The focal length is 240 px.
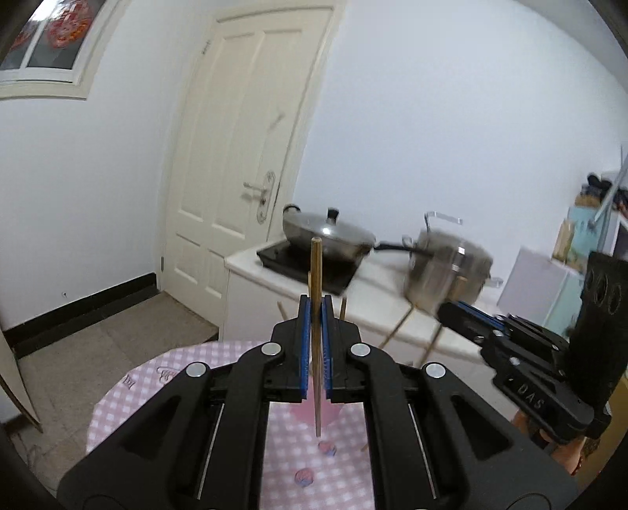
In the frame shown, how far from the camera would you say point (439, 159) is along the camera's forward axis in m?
0.869

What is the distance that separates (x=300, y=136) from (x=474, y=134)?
772mm

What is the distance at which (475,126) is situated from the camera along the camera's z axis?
0.782 m

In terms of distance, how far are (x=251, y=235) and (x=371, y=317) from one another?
805 mm

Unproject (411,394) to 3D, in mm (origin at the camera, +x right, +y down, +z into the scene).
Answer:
(33, 53, 67)

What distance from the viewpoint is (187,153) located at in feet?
4.124

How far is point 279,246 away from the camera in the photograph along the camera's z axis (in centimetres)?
78.8

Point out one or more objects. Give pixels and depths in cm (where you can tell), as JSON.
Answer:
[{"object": "lidded wok", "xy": [328, 235], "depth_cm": 67.3}, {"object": "cream door", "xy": [243, 157], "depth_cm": 113.9}, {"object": "steel pot", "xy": [448, 275], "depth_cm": 61.4}, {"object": "wooden chopstick", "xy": [316, 267]}, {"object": "pink checked cloth", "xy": [157, 377], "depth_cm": 30.2}]

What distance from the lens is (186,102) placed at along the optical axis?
1.199 m

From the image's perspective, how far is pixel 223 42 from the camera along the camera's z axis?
1.052 metres

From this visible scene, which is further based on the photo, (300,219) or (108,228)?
(108,228)

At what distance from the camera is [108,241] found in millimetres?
1100

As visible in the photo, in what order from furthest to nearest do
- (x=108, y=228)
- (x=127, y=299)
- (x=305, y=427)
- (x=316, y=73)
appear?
1. (x=127, y=299)
2. (x=108, y=228)
3. (x=316, y=73)
4. (x=305, y=427)

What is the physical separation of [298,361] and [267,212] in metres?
1.104

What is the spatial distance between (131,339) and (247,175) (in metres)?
1.161

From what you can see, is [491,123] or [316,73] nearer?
[491,123]

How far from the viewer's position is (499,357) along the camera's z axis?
97 mm

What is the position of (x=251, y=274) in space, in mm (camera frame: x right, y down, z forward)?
(-175, 89, 647)
